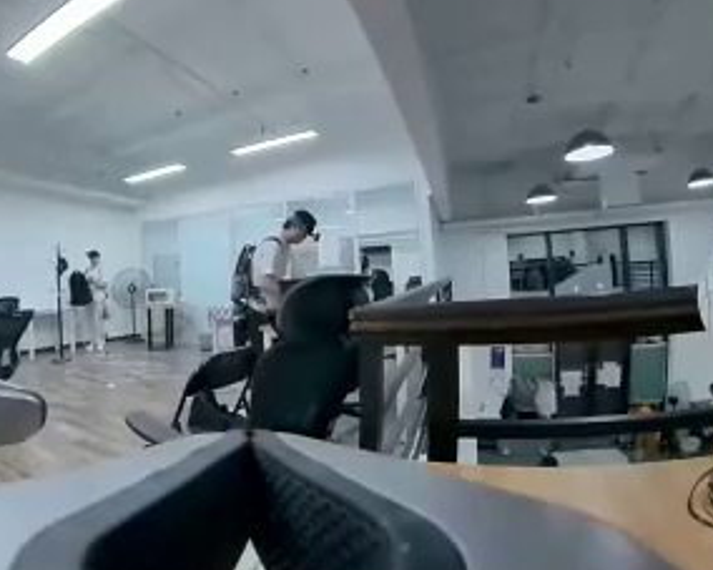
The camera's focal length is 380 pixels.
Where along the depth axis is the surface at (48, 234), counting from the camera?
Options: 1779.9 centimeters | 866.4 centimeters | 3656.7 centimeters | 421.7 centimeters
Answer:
421.7 centimeters
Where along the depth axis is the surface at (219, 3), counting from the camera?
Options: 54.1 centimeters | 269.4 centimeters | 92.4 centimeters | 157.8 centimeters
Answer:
269.4 centimeters
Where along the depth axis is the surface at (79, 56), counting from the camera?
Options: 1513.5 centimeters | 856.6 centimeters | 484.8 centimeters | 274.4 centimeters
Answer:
274.4 centimeters
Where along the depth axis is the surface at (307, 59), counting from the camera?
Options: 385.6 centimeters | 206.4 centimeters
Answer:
385.6 centimeters
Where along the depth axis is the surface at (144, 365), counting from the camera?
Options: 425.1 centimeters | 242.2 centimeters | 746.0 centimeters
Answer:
425.1 centimeters
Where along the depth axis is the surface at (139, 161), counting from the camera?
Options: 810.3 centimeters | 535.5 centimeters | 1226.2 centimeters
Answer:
535.5 centimeters
